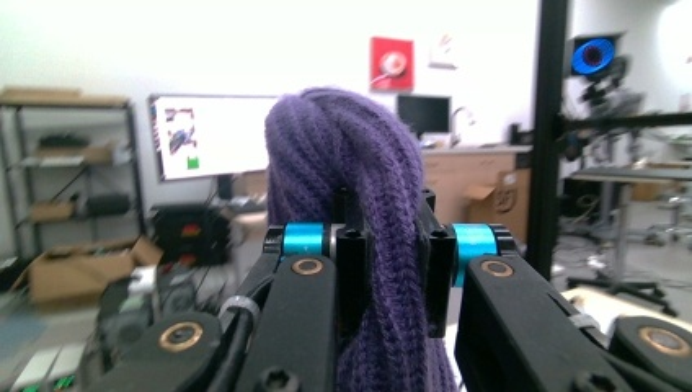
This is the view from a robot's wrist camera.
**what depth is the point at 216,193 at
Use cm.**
Looks like 180.8 cm.

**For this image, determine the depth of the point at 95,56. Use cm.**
Estimated at 257.3 cm.

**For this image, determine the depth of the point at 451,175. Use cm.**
324.6 cm.

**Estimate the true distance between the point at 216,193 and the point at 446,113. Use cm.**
That's roughly 259.0 cm.

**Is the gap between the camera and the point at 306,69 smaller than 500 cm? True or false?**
True

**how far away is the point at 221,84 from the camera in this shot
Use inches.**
Roughly 116.0 in.

